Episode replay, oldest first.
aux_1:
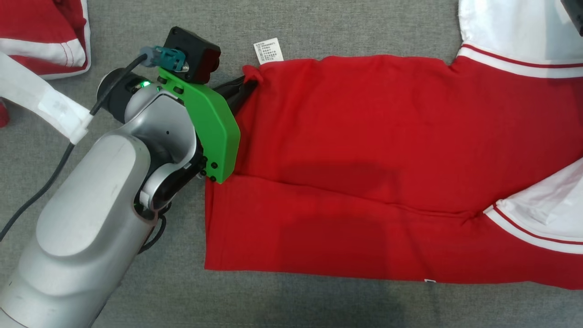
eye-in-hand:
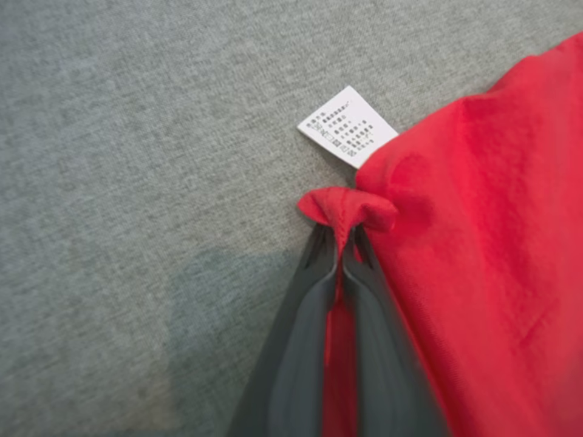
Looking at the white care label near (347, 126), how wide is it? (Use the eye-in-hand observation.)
24 mm
